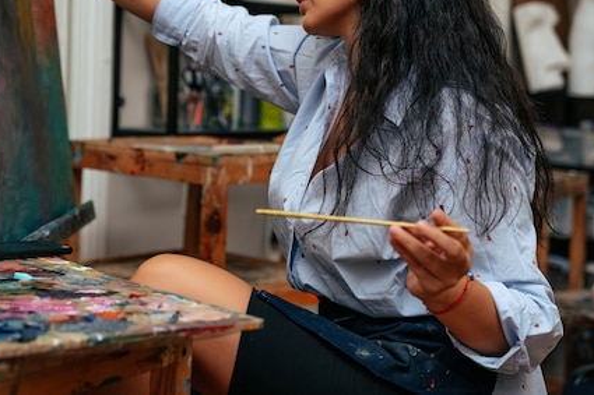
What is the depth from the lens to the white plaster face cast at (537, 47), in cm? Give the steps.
Edge pixels: (532, 1), (552, 89)
Real span parallel to the image plane: about 31.9 cm
Apparent span = sqrt((552 - 532)^2 + (89 - 1)^2) = 90 px
Focal length: about 1090 px
Depth = focal length * real span / apparent span = 1090 * 31.9 / 90 = 386.3 cm
